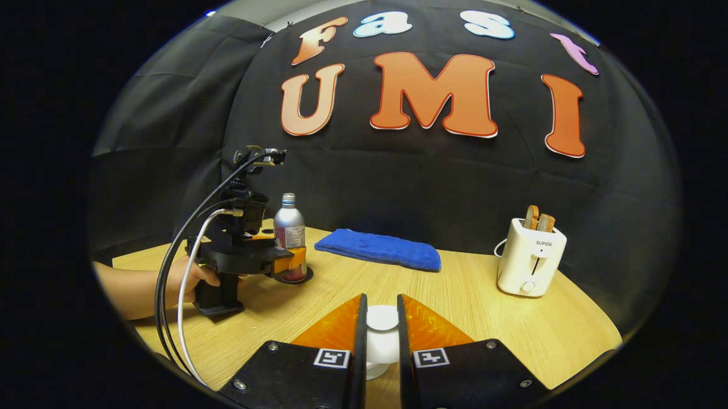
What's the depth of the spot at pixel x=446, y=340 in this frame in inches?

3.0 in

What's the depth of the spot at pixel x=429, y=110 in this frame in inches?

20.7 in

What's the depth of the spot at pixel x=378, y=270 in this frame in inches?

19.5 in

